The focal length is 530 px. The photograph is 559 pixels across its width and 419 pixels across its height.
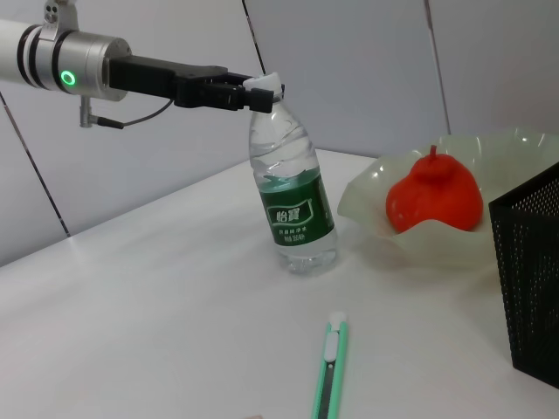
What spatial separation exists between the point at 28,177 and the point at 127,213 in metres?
0.15

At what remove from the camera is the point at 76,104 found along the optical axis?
0.81m

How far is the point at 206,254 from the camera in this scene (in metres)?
0.61

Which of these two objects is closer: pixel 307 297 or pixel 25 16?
pixel 307 297

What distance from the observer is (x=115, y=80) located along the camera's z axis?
1.484ft

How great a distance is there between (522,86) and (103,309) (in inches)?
18.74

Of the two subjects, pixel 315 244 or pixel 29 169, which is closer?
pixel 315 244

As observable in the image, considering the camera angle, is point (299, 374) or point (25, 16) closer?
point (299, 374)

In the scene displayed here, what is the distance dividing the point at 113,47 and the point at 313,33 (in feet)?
1.25

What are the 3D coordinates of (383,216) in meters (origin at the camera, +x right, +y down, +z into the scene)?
(0.095, 0.005, 0.516)

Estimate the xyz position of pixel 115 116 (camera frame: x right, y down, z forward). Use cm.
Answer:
(-26.5, -14.7, 83.1)

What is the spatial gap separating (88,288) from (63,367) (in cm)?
15.9

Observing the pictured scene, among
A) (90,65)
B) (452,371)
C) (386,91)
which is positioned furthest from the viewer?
(386,91)

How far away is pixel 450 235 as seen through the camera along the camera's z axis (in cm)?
39.3

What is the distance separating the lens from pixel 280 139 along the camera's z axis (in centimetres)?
45.3

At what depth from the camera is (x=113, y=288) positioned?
600 mm

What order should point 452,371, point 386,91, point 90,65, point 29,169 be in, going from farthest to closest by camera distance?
point 29,169, point 386,91, point 90,65, point 452,371

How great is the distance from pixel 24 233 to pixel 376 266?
58.3 cm

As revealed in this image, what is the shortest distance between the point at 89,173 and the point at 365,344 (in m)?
0.60

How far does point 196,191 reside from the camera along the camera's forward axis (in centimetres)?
86.5

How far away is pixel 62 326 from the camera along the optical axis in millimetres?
546

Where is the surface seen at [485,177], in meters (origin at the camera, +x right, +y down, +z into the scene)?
(0.205, -0.034, 0.546)

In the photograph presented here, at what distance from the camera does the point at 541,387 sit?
0.30 meters
